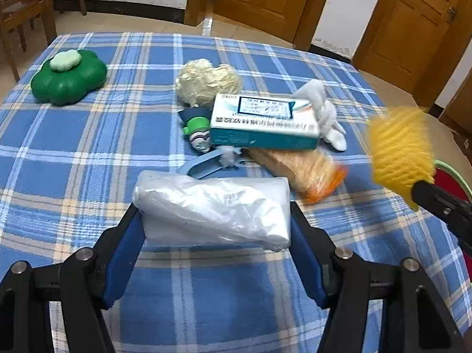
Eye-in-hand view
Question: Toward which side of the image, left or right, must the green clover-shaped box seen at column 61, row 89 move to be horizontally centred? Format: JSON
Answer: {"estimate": "right"}

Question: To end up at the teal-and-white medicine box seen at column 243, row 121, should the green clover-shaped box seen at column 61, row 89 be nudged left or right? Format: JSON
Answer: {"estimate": "right"}

